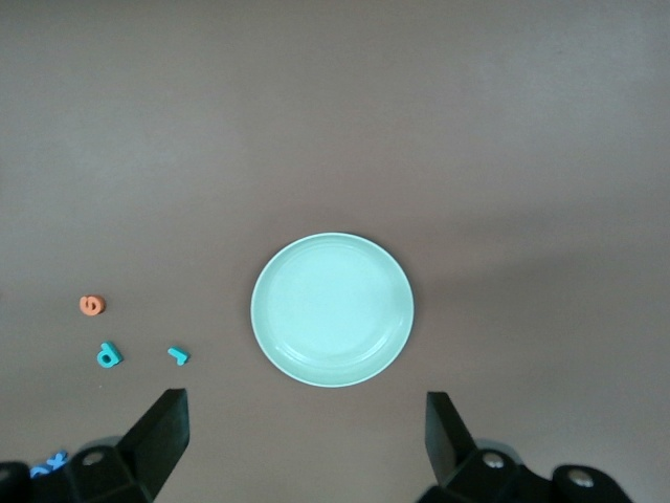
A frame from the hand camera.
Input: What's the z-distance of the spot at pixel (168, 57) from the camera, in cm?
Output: 45.7cm or so.
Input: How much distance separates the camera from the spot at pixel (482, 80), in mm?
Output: Close to 467mm.
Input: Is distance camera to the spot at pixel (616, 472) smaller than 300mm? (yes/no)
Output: no
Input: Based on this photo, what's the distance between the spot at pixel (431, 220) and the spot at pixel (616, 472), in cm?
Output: ~45.9cm
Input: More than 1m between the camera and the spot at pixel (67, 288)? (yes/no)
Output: no
